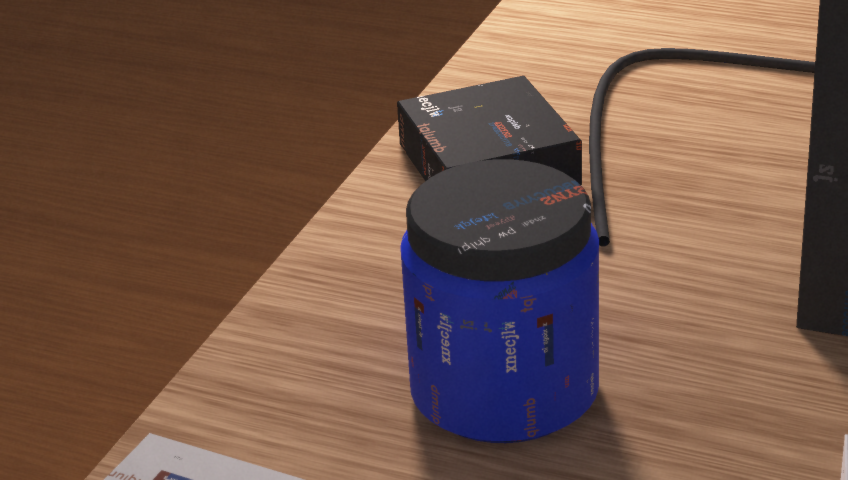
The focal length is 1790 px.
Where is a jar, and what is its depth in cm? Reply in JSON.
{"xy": [501, 300], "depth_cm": 72.1}
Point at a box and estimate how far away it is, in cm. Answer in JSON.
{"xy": [487, 128], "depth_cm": 94.7}
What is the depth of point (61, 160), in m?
2.687
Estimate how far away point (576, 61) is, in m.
1.070
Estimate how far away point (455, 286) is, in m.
0.726
